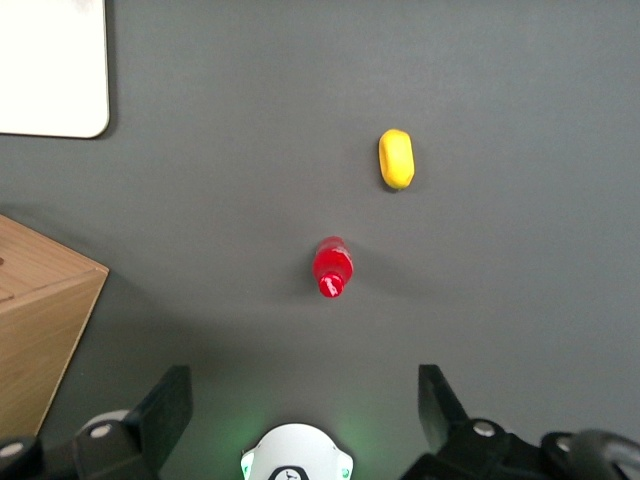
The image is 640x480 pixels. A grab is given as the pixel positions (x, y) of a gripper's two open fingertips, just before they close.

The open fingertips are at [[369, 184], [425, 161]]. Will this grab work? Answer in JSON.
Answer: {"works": true}

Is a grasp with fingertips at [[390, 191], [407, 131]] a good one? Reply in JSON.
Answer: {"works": true}

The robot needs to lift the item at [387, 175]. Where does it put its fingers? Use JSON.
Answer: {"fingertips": [[373, 162], [416, 158]]}

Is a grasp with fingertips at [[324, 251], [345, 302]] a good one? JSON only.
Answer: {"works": true}

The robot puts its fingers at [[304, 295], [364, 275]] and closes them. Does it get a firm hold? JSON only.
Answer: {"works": true}

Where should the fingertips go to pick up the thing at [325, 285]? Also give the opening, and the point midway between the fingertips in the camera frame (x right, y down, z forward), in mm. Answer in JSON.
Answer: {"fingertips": [[304, 280], [357, 270]], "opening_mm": 61, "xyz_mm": [7, 40, 445]}

